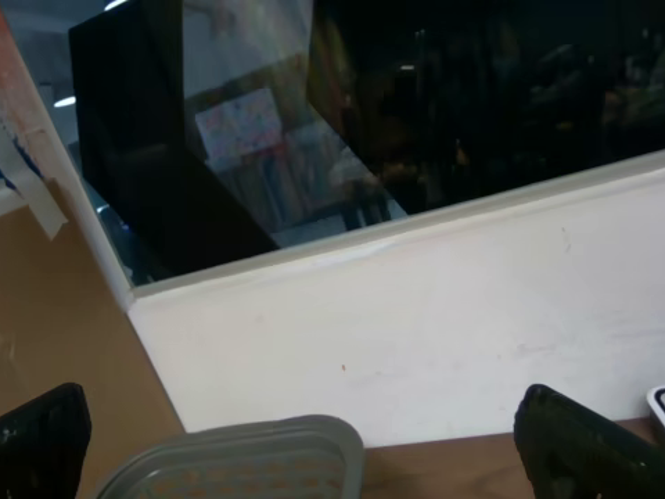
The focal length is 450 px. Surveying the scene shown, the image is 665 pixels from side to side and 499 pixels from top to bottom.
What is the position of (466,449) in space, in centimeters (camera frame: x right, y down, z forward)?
(21.1, 31.8, 72.9)

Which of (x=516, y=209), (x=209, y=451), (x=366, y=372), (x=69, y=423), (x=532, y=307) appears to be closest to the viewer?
(x=69, y=423)

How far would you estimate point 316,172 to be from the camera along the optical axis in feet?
2.217

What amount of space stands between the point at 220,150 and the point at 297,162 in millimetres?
121

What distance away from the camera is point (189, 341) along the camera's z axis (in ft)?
2.529

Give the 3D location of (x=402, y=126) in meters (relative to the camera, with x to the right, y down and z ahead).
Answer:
(0.097, -0.172, 0.639)

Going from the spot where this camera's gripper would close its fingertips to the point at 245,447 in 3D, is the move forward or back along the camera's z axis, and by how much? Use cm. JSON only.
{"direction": "forward", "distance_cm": 37.5}

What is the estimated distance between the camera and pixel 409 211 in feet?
2.223

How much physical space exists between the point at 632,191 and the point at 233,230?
1.828 ft

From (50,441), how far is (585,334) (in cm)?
72.1

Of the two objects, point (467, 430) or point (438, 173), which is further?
point (467, 430)

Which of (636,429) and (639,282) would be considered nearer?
(639,282)

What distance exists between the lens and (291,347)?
2.446ft

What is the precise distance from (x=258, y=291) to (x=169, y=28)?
1.357 ft

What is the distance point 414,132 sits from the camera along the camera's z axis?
0.640 metres

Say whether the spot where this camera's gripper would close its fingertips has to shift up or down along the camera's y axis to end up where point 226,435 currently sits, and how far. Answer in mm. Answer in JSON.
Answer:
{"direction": "down", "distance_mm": 167}

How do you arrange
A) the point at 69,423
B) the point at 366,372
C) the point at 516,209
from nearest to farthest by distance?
the point at 69,423 < the point at 516,209 < the point at 366,372

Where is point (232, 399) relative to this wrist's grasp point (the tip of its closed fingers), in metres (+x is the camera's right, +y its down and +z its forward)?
(-0.174, 0.239, 0.707)

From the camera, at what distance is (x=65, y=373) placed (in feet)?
1.995

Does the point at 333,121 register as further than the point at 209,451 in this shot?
Yes

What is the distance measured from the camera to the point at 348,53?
61.4 cm

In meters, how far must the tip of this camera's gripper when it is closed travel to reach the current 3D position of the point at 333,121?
0.594

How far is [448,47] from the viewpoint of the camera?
1.965 ft

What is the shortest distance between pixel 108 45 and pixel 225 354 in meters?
0.527

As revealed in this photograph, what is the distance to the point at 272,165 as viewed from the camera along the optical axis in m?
0.681

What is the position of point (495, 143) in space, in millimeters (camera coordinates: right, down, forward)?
(221, -145, 633)

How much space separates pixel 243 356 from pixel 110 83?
1.610ft
